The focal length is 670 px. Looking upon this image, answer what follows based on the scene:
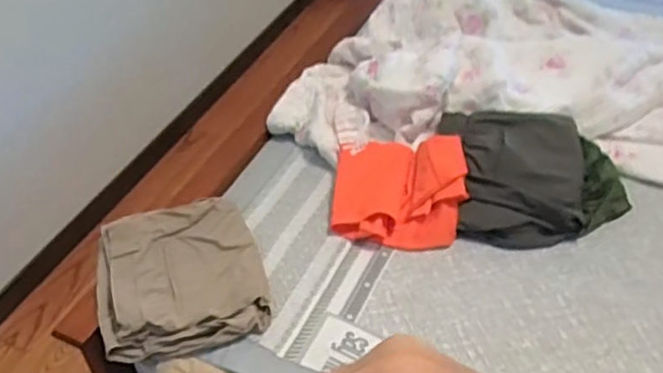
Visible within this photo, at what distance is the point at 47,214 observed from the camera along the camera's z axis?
1.967m

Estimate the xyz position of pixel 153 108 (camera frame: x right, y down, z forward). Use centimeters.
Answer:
(-60.2, -26.6, 227.2)

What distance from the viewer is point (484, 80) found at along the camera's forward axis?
1398 mm

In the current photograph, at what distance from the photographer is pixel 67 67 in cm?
205.0

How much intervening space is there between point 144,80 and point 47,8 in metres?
0.398

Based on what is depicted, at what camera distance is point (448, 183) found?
3.962ft

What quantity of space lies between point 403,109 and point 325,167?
0.192 metres

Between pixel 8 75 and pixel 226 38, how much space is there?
96.0cm

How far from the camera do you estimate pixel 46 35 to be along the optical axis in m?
1.994

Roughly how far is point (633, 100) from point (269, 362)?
97.6 cm

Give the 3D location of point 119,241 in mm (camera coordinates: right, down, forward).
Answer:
(-356, 92, 1128)

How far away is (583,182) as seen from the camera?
1.247 metres

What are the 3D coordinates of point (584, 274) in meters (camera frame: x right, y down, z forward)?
(0.438, 0.152, 1.177)

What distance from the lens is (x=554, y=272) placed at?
117.8cm

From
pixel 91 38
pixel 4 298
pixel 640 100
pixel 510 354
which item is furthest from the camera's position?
pixel 91 38

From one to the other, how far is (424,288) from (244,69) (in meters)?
1.619

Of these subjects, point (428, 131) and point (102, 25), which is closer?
point (428, 131)

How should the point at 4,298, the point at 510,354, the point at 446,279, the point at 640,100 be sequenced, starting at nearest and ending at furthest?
the point at 510,354, the point at 446,279, the point at 640,100, the point at 4,298

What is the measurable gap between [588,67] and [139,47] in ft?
4.908

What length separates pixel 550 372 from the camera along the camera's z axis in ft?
3.370

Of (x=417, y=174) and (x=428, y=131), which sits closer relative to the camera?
(x=417, y=174)

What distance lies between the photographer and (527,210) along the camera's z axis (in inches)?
47.61

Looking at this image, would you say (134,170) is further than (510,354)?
Yes
